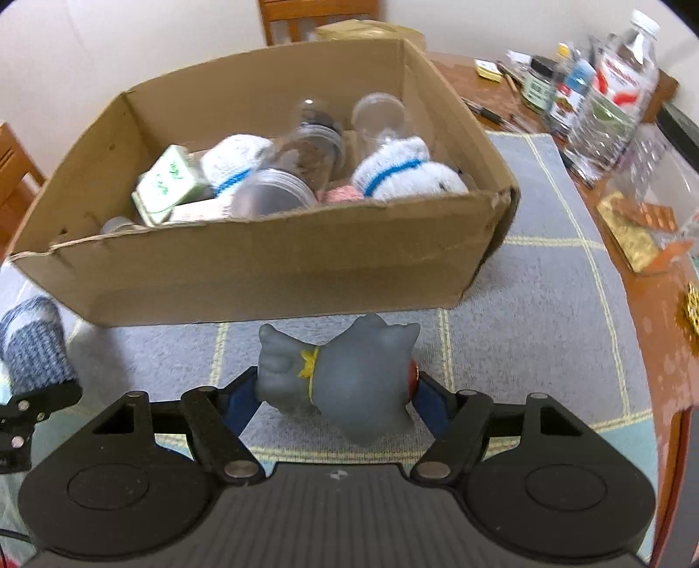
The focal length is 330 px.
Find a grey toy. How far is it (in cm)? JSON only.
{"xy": [360, 379], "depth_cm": 11.8}
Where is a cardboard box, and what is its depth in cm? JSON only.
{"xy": [367, 255], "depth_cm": 14.3}
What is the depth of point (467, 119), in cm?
14.7
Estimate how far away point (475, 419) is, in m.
0.075
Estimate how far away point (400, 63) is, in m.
0.236
